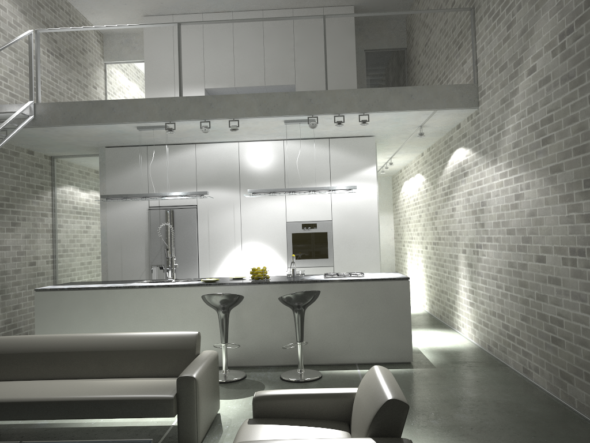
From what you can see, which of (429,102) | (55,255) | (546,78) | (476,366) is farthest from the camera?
(55,255)

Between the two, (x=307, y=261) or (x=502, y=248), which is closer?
(x=502, y=248)

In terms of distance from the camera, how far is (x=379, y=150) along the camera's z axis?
30.4 ft

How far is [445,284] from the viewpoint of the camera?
8215 mm

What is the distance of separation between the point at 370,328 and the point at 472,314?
5.89ft

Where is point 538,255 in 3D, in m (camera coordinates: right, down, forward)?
(2.26, 0.32, 4.75)

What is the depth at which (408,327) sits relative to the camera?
5840mm

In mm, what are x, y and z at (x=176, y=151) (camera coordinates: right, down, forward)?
(-1841, -1088, 7944)

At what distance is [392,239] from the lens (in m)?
13.4

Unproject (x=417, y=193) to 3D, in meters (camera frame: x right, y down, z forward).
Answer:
(2.45, -0.56, 10.21)

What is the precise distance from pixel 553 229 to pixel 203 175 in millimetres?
5110

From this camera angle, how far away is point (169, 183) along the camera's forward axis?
7.93 metres

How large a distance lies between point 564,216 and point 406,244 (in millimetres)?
7455

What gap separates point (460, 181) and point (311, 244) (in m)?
2.34

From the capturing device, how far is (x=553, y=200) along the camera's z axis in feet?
14.5

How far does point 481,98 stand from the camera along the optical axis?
6.16 m

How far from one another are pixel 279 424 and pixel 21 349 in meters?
2.61

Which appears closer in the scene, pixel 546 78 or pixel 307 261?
pixel 546 78

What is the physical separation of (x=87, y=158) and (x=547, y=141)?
279 inches

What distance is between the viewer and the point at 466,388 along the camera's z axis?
4.83 meters

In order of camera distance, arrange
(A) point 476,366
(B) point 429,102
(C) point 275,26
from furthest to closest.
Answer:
(C) point 275,26 > (B) point 429,102 > (A) point 476,366

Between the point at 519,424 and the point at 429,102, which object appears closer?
the point at 519,424

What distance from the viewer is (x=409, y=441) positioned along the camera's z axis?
233 centimetres
